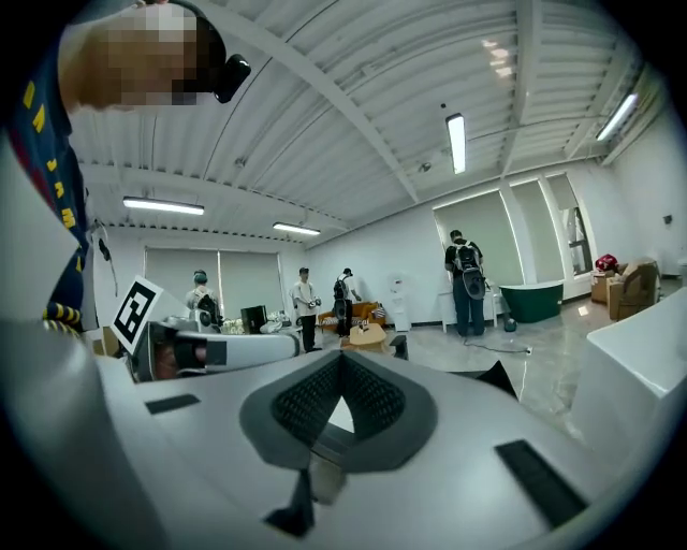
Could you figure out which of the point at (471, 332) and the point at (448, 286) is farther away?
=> The point at (448, 286)
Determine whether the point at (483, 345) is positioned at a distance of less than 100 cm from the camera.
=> No
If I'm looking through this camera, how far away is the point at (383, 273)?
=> About 393 cm
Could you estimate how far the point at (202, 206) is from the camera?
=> About 179 cm
